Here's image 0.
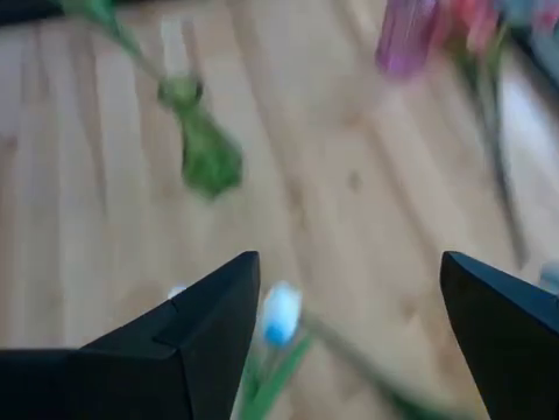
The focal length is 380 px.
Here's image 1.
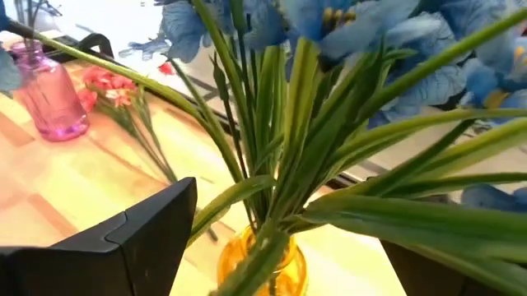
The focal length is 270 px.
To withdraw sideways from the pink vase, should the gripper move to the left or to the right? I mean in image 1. Right.
